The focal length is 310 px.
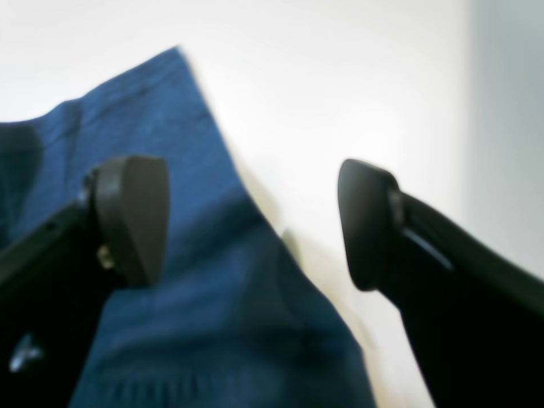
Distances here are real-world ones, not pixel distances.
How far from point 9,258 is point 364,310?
0.14 metres

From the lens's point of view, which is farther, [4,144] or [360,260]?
[4,144]

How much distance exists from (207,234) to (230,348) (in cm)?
5.5

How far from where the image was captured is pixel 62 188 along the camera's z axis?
0.16 metres

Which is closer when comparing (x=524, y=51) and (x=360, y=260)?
(x=360, y=260)

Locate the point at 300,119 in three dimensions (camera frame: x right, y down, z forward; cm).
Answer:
(1.5, -4.5, 16.8)

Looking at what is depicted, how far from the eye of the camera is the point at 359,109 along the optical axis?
0.556ft

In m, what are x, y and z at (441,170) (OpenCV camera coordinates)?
(0.086, -0.017, 0.164)

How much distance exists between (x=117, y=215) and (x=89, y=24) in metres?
0.17

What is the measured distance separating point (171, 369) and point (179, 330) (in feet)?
0.06

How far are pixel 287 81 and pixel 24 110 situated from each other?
0.15 m

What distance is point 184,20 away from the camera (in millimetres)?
179

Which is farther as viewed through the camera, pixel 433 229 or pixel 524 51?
pixel 524 51

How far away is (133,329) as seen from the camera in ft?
0.48

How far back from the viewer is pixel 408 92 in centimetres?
17.2

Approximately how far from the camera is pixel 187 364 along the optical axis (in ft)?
0.47

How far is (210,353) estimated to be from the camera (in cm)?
14.4

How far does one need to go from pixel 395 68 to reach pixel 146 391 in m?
0.21

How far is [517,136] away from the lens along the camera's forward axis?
0.551 feet

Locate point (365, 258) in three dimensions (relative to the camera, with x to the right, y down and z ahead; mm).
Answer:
(26, 15, 87)

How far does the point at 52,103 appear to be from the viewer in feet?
0.55
